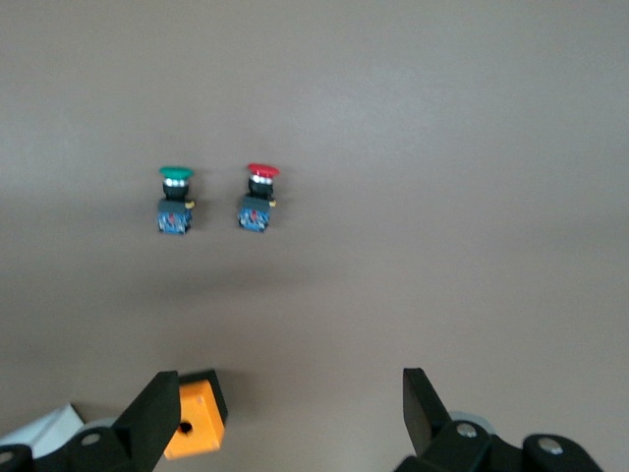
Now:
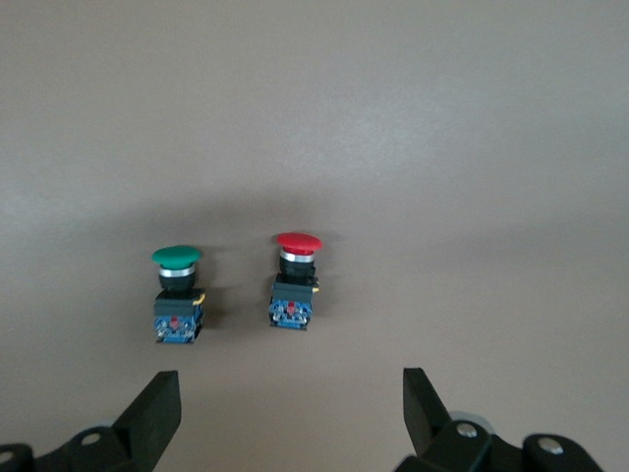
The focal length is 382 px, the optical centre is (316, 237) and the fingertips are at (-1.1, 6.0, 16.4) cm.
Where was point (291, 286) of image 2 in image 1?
[255, 199]
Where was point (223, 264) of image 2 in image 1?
[209, 182]
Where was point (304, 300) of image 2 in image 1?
[263, 210]
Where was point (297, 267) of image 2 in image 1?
[260, 187]
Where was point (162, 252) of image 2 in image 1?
[166, 169]
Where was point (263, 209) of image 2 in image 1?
[240, 145]
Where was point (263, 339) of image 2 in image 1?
[233, 236]
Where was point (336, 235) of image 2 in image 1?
[291, 168]
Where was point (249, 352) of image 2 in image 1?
[223, 247]
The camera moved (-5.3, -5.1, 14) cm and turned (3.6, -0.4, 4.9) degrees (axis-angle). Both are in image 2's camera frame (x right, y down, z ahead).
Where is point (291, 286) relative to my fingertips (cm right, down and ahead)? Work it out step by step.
Match in image 1: (255, 199)
Lens distortion: small
Corrected for the turn = (255, 199) rotated by (-3.6, 0.4, -4.9) degrees = (256, 228)
Disparity in y = 228 - 286 = -58 px
Pixels from centre = 228 - 237 = -9 px
Depth = (focal length * move down - pixels from centre * move ahead) / disparity = (382 * (-5.1) - (-9) * 14) / (-58) = (-1948.2 - (-126)) / (-58) = -1822.2 / (-58) = 31.4 cm
Right of the camera = (x - centre x) * depth / focal length = (291 - 316) * 31.4 / 382 = -2.1 cm
Down from the camera = (y - centre y) * depth / focal length = (286 - 237) * 31.4 / 382 = 4.0 cm
Offset = (right, down, depth) - fingertips = (-2.1, 4.0, 31.4) - (-1.1, 6.0, 16.4) = (-1.0, -2.0, 15.0) cm
Between the fingers? no
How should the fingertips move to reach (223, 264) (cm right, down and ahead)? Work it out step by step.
Match in image 1: (209, 182)
Lens distortion: small
Corrected for the turn = (209, 182) rotated by (-3.6, 0.4, -4.9) degrees = (209, 215)
Disparity in y = 215 - 264 = -49 px
Pixels from centre = 215 - 237 = -22 px
Depth = (focal length * move down - pixels from centre * move ahead) / disparity = (382 * (-5.1) - (-22) * 14) / (-49) = (-1948.2 - (-308)) / (-49) = -1640.2 / (-49) = 33.5 cm
Right of the camera = (x - centre x) * depth / focal length = (223 - 316) * 33.5 / 382 = -8.2 cm
Down from the camera = (y - centre y) * depth / focal length = (264 - 237) * 33.5 / 382 = 2.4 cm
Offset = (right, down, depth) - fingertips = (-8.2, 2.4, 33.5) - (-1.1, 6.0, 16.4) = (-7.1, -3.6, 17.1) cm
Between the fingers? no
